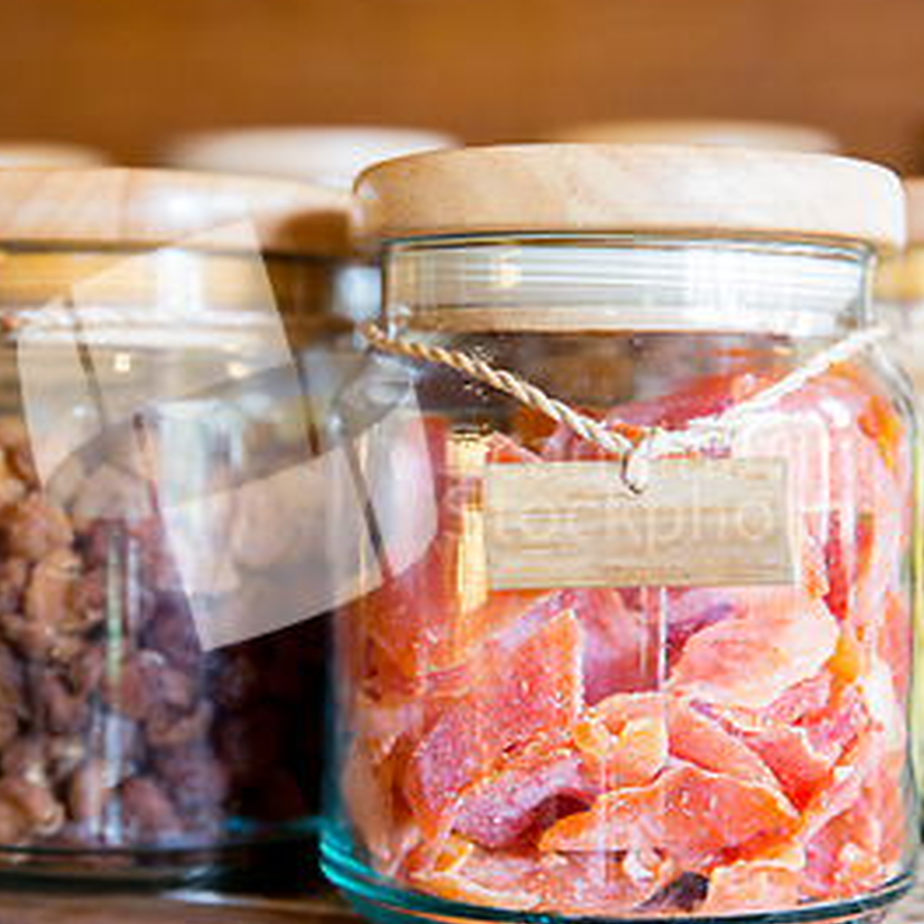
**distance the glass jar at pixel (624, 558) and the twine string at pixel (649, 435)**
2.2cm

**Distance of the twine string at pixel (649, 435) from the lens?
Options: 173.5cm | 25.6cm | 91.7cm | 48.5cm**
48.5cm

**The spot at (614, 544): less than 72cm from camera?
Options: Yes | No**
Yes

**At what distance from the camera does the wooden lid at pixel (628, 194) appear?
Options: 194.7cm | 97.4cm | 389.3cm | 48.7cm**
48.7cm

